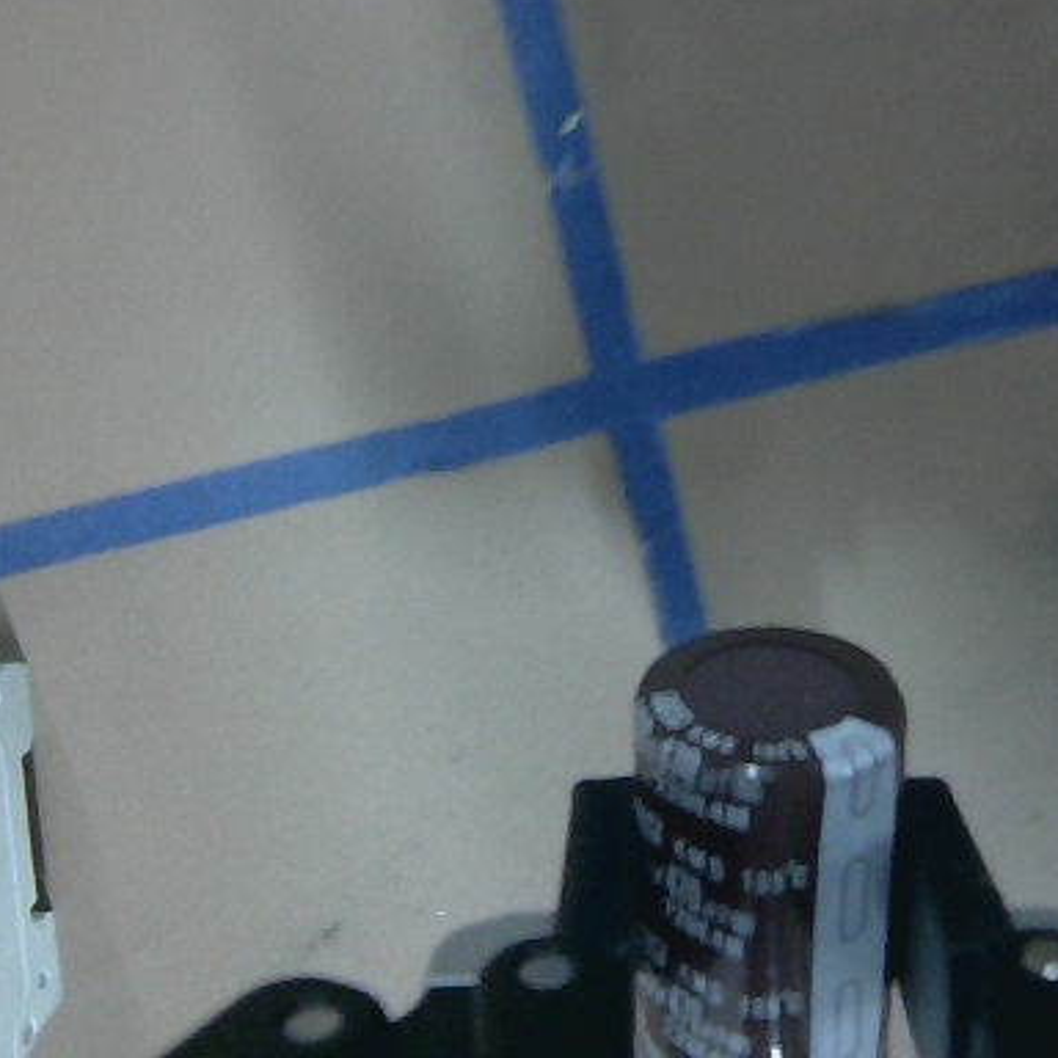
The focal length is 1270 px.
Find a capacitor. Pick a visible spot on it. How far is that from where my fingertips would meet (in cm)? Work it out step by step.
Where the fingertips would meet: at (756, 859), depth ~ 16.0 cm
Capacitor: at (770, 725), depth ~ 13.4 cm
Forward = object depth - fingertip depth = 13.4 - 16.0 = -2.6 cm
Right of the fingertips ~ 0.0 cm
Down from the fingertips ~ -2.4 cm
Distance = sqrt(forward**2 + right**2 + down**2) = sqrt((-2.6)**2 + 0.0**2 + (-2.4)**2) = 3.5 cm
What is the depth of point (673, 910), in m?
0.139
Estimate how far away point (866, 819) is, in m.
0.133
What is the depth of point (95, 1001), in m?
0.258
